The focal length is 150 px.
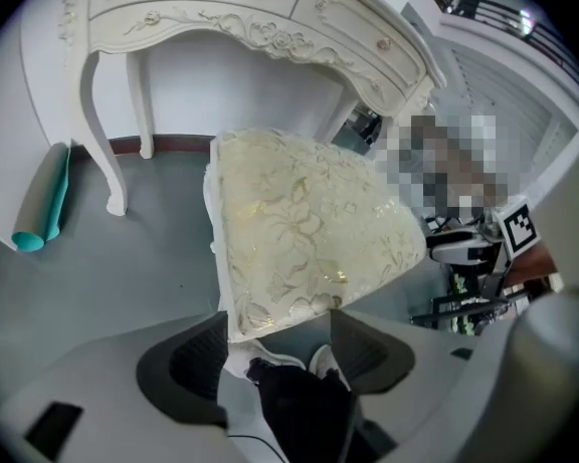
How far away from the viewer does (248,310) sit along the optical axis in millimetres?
75

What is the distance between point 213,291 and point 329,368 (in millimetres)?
446

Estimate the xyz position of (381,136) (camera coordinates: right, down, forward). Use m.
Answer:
(0.335, -0.347, 0.465)

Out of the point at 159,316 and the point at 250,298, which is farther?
the point at 159,316

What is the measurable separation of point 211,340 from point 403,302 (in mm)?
1013

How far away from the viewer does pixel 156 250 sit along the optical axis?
0.393 m

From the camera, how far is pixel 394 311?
2.140 feet

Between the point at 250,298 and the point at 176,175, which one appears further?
the point at 176,175

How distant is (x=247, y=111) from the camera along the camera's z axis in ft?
2.062

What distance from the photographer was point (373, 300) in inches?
25.15

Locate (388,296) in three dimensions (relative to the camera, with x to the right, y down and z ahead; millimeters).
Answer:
(526, 336, 690)

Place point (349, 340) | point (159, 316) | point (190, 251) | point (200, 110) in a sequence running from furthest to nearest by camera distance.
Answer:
point (200, 110)
point (190, 251)
point (159, 316)
point (349, 340)

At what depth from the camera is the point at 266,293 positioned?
8.2 centimetres

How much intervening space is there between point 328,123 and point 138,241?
1.004 meters

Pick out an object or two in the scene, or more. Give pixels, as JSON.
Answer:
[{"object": "teal roll", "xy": [39, 198]}, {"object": "cushion", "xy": [302, 224]}]

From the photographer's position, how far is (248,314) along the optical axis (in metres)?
0.074

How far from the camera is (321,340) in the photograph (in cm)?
46.4

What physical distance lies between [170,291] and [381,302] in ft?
2.883
